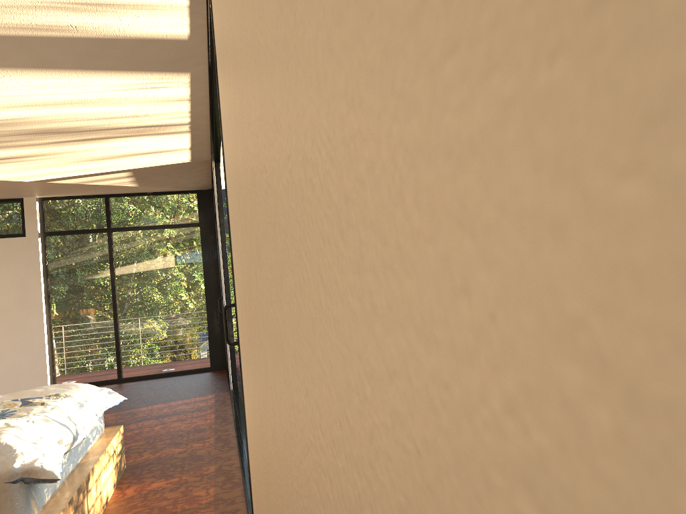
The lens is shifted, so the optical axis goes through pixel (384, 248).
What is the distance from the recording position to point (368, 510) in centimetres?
21

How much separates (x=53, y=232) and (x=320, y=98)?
335 inches

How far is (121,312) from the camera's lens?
778cm

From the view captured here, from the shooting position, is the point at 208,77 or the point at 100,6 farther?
the point at 208,77

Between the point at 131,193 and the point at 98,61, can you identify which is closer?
the point at 98,61

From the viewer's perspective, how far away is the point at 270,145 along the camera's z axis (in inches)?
17.0

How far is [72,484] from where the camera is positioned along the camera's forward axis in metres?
2.60

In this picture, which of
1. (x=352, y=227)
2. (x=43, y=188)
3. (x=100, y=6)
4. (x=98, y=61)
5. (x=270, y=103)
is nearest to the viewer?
(x=352, y=227)

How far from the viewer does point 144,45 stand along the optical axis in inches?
127

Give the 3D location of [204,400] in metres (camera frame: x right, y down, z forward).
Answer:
(-1.78, 1.51, 5.87)

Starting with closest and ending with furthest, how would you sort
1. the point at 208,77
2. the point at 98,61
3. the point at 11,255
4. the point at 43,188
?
the point at 98,61 → the point at 208,77 → the point at 43,188 → the point at 11,255

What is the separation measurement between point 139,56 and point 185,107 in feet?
3.61

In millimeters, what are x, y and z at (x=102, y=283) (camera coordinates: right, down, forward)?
(-3690, 462, 7739)

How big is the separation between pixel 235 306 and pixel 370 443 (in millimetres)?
2256

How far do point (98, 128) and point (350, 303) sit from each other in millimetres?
4822

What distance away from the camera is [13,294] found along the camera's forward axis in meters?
7.35

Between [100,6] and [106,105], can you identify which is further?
[106,105]

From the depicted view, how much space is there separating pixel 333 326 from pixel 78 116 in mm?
4448

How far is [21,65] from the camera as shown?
10.2ft

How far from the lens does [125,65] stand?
3429mm

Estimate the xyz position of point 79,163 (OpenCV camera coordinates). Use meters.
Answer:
(-2.72, -0.75, 5.27)

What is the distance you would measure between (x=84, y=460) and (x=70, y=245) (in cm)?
543

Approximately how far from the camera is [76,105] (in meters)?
3.86
